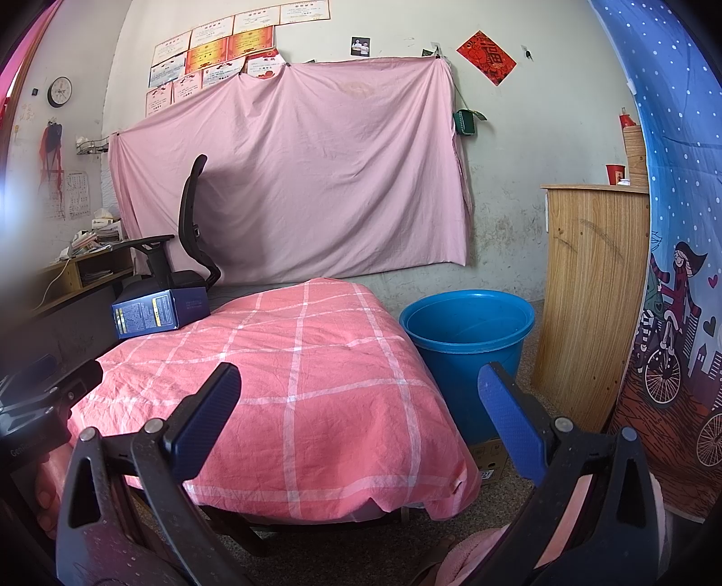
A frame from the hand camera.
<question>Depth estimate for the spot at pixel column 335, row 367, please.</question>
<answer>Roughly 27.9 centimeters</answer>
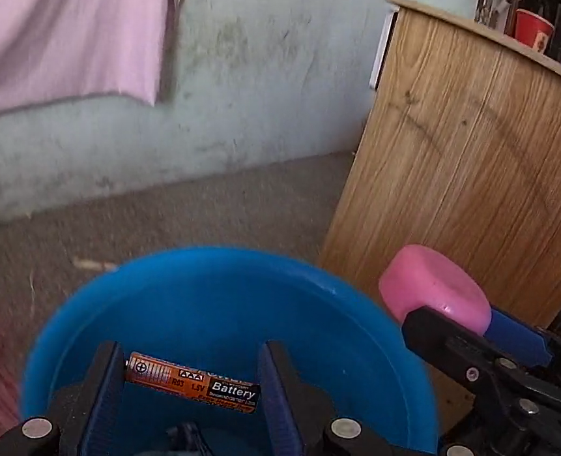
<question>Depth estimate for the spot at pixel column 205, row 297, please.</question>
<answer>Roughly 32.2 centimeters</answer>
